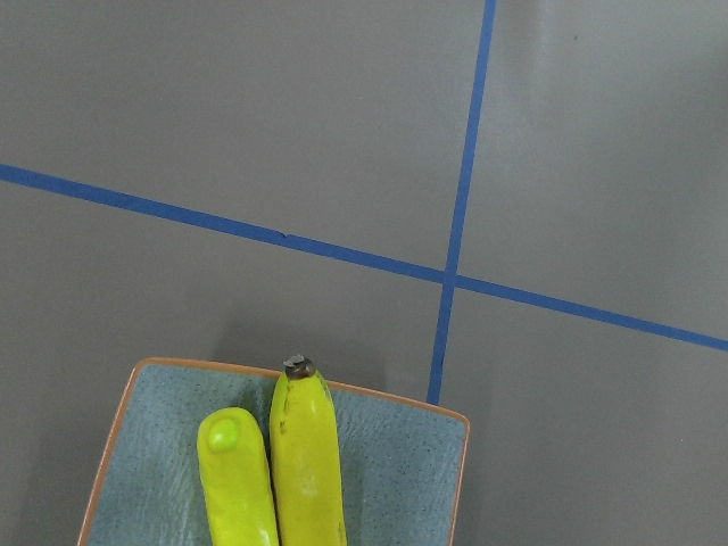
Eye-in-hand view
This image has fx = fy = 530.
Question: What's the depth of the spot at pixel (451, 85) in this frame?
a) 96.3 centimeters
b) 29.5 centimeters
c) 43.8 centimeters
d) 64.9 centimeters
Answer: c

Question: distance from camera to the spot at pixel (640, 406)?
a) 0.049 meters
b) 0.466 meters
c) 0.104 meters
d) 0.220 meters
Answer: b

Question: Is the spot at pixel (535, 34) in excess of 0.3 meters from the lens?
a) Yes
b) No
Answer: a

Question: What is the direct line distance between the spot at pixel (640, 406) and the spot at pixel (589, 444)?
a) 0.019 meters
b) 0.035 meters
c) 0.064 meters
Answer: c

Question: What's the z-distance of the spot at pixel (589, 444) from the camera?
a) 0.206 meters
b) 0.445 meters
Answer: b

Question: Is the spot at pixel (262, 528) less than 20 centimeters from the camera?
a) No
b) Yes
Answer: a

